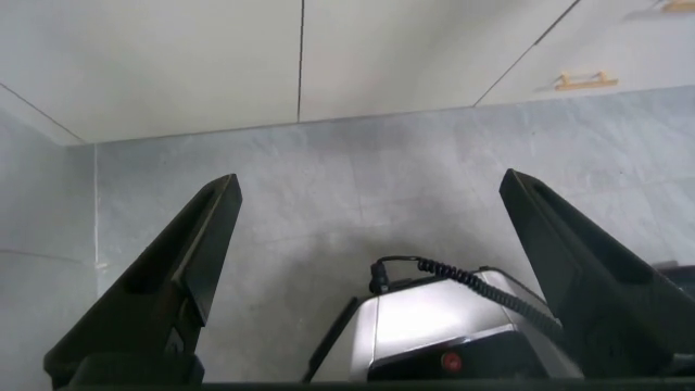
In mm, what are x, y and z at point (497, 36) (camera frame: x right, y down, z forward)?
(234, -251, 517)

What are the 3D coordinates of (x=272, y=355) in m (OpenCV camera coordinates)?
(-0.140, 0.302, 0.692)

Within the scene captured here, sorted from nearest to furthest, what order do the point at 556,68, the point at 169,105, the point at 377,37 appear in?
the point at 377,37 < the point at 169,105 < the point at 556,68

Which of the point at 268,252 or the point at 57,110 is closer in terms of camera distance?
the point at 57,110

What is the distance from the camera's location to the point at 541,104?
0.919m

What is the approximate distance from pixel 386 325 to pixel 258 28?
1.471 ft

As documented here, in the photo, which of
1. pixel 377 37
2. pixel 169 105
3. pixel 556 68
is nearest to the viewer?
pixel 377 37

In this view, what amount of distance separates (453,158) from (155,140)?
26.67 inches

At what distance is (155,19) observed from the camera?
386mm

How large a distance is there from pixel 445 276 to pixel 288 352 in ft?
1.175

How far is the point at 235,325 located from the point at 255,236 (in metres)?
0.181

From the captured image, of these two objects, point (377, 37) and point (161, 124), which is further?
point (161, 124)

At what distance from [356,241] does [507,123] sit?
503mm

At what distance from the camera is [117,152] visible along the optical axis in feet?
2.395

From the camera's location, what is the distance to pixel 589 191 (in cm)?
88.0

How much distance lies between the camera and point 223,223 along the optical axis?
0.394 feet

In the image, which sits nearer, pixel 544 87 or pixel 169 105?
pixel 169 105

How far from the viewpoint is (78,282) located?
0.617 metres

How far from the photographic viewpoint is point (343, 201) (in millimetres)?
786

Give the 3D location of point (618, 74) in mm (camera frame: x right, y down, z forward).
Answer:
(572, -268, 705)

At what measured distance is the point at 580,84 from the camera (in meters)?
0.732

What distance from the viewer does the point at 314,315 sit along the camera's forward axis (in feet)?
2.360

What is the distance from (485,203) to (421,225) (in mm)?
172
